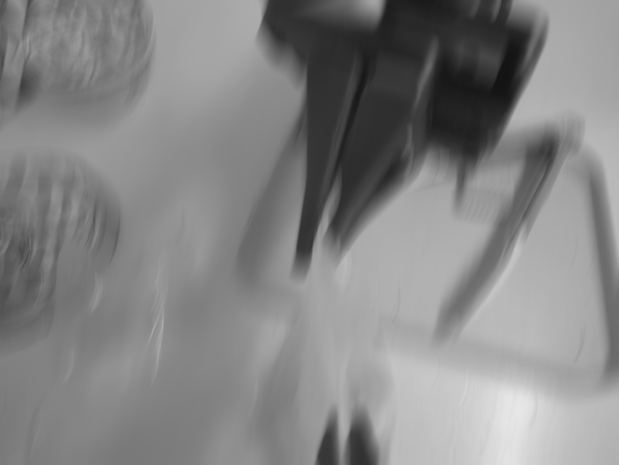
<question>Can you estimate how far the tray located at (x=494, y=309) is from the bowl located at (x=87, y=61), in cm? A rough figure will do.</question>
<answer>46</answer>
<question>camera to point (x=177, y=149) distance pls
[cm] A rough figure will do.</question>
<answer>33</answer>
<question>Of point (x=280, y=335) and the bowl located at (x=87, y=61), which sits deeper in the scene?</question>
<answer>bowl located at (x=87, y=61)</answer>
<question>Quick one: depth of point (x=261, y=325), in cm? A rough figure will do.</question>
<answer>25</answer>
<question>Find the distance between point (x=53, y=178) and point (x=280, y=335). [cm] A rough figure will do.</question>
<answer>23</answer>
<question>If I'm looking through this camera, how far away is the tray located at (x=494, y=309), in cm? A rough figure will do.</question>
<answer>24</answer>
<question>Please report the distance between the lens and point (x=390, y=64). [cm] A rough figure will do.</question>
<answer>11</answer>
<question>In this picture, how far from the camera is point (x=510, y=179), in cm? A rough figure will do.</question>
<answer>29</answer>
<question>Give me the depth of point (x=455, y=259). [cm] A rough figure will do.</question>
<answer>26</answer>
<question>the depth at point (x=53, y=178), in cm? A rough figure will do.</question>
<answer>29</answer>
